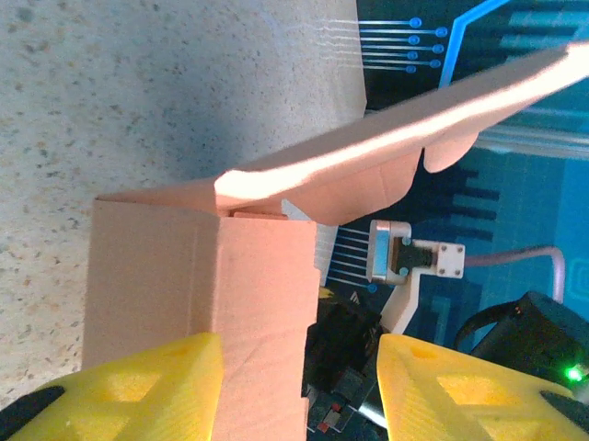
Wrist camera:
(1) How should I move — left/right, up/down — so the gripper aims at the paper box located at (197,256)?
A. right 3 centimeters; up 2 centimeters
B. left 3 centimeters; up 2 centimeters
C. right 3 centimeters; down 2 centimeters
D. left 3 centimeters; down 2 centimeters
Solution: B.
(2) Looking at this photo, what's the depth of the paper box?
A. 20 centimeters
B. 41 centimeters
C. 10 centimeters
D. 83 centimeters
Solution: C.
